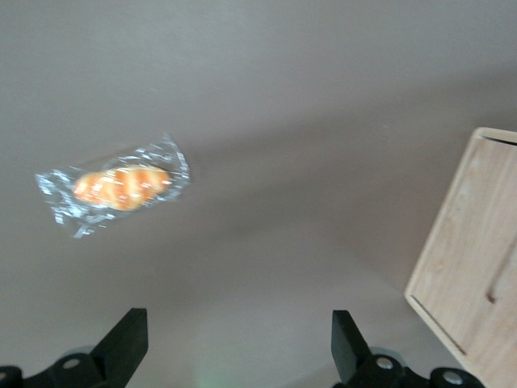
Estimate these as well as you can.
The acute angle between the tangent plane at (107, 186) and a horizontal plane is 15°.
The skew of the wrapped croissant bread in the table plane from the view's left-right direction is 8°.
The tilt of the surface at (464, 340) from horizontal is 87°.
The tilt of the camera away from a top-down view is 21°.
